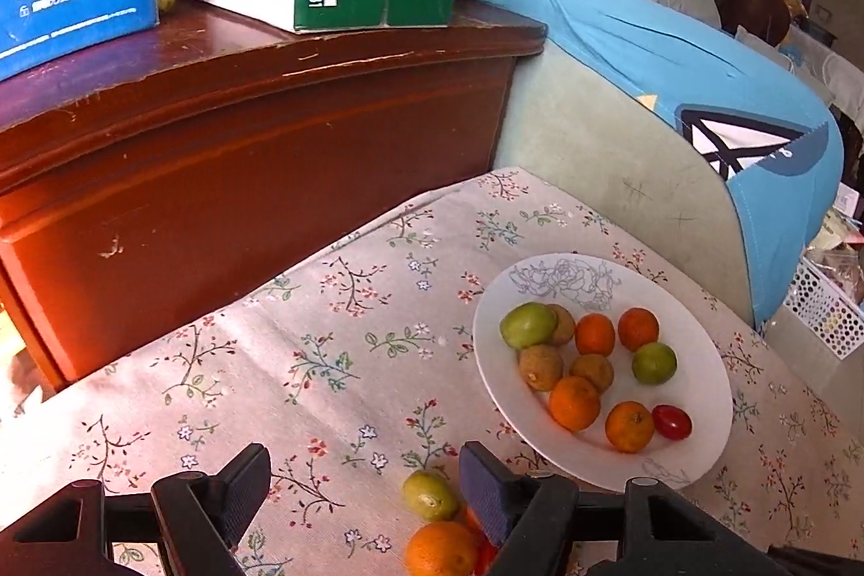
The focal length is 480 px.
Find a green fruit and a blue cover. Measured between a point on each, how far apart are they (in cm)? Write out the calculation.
Green fruit: at (527, 326), depth ~ 28.5 cm
Blue cover: at (725, 113), depth ~ 27.4 cm
Gap across the image ~ 25.4 cm
Depth gap = 28.5 - 27.4 = 1.1 cm
Straight-line distance = sqrt(gap across the image**2 + depth gap**2) = sqrt(25.4**2 + 1.1**2) = 25.4 cm
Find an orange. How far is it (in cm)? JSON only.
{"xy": [441, 553], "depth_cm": 19.9}
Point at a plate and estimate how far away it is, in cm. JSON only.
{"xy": [585, 285], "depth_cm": 34.8}
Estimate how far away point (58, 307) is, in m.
0.240
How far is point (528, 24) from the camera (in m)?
0.336
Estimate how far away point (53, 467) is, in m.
0.229
